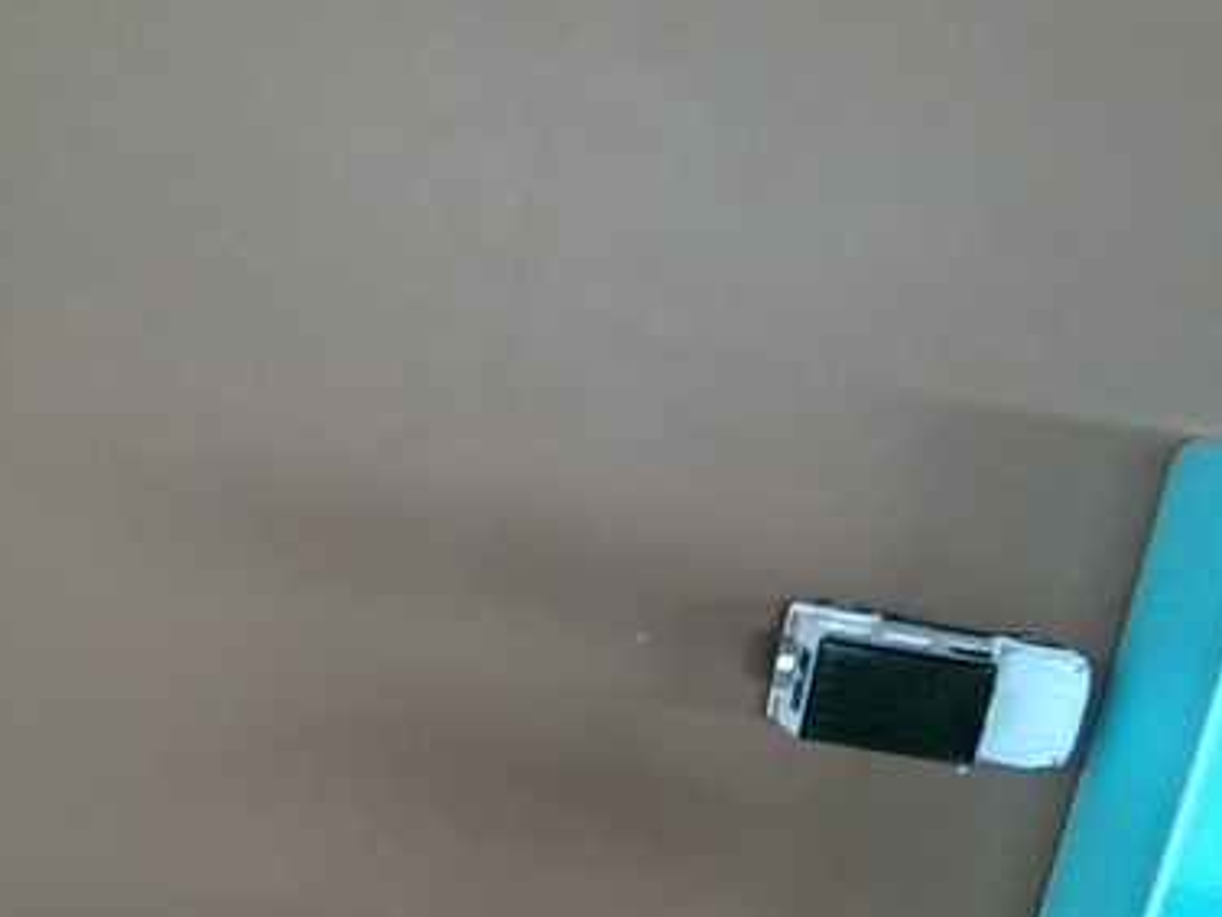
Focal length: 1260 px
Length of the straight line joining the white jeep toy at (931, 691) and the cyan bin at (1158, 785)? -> About 8.6 cm
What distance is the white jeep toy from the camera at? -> About 47.9 cm
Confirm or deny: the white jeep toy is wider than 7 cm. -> No
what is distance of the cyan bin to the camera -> About 45.4 cm
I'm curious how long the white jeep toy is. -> About 12.9 cm
